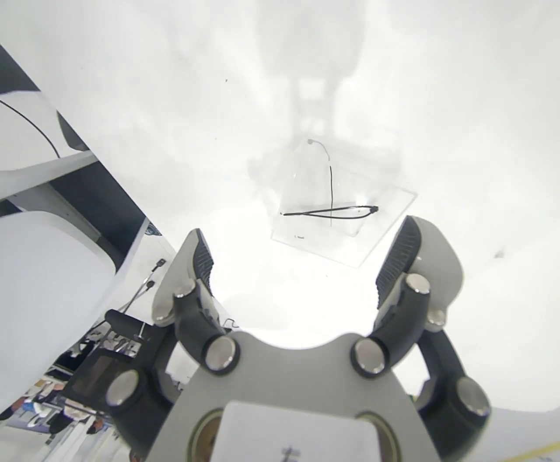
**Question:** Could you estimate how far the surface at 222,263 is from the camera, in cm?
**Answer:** Roughly 30.3 cm.

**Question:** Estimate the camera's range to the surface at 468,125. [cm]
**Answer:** Roughly 14.1 cm.

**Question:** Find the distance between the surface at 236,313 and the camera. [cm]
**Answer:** Roughly 39.9 cm.

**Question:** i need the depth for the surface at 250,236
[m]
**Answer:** Roughly 0.256 m.

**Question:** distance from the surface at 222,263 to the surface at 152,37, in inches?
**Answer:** Roughly 10.2 in.

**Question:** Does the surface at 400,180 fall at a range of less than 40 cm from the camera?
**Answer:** Yes.

